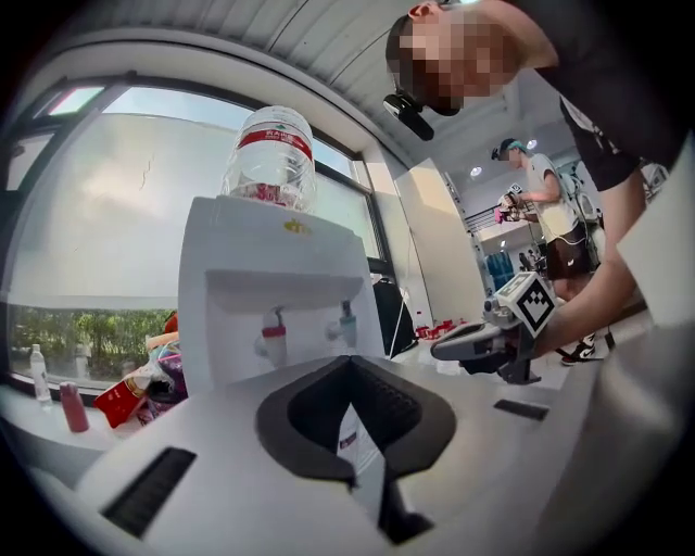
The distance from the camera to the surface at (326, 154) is 146.1 centimeters.
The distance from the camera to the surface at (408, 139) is 185.4 centimeters.
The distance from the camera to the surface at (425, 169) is 119.3 centimeters.
